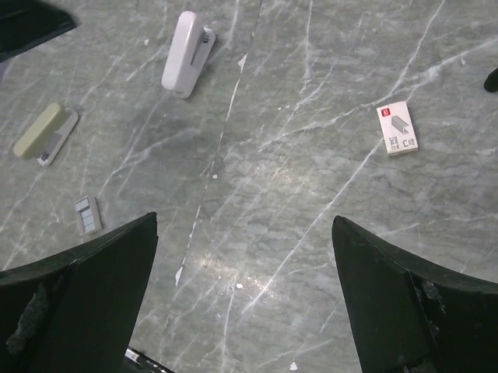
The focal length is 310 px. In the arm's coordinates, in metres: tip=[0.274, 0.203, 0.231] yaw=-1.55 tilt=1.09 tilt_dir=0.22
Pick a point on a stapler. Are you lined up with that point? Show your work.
Stapler: pixel (192, 42)
Where the gripper would land if it went straight down: (319, 232)
Error right in the image: about -0.148 m
Error up in the image: about 0.245 m
Image right, in the arm's axes = (cos(yaw), sin(yaw)) = (cos(-1.55), sin(-1.55)) = (0.021, -1.000)
Image up, in the arm's axes = (-sin(yaw), cos(yaw)) = (1.000, 0.021)
Move = error right * image right + error up * image up = -0.148 * (0.021, -1.000) + 0.245 * (1.000, 0.021) = (0.242, 0.153) m
New position = tip + move = (0.274, 0.203) + (0.242, 0.153) = (0.516, 0.356) m
Length of the move = sqrt(0.242^2 + 0.153^2) = 0.286 m
Lined up (within 0.02 m)? 0.286 >= 0.02, so no
